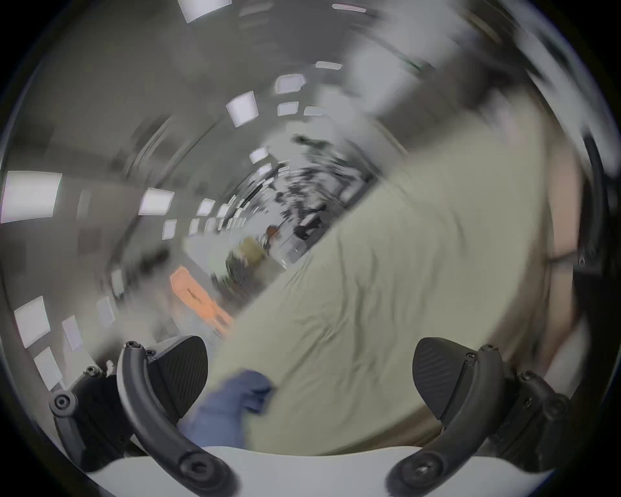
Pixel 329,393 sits 27.9 centimetres from the camera.
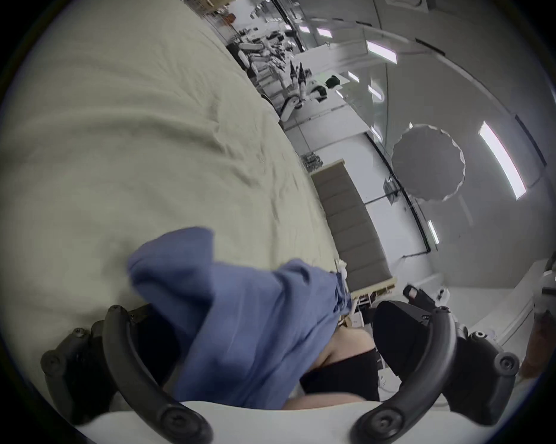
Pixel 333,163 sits 154.8 centimetres from the camera.
